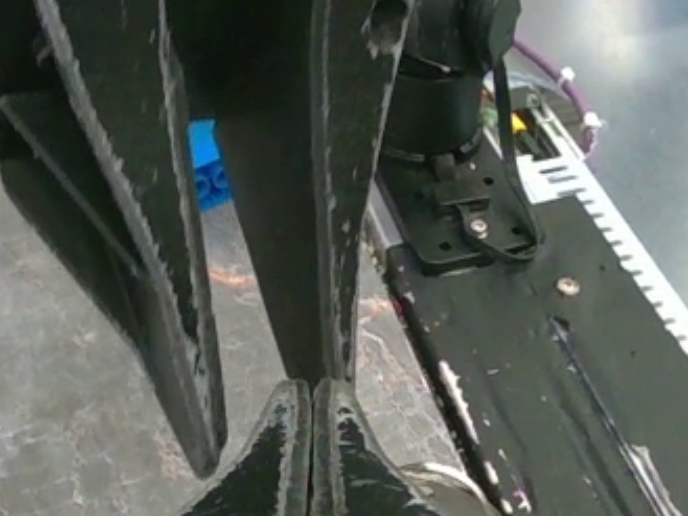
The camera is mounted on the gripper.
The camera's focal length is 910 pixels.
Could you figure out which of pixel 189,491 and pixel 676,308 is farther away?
My answer is pixel 676,308.
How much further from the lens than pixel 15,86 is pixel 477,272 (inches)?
11.7 in.
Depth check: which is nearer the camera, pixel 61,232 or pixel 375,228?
The closer one is pixel 61,232.
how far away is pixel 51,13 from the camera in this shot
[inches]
Roughly 4.8 in from the viewpoint.
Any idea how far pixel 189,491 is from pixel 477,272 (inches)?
The distance is about 7.2 in.
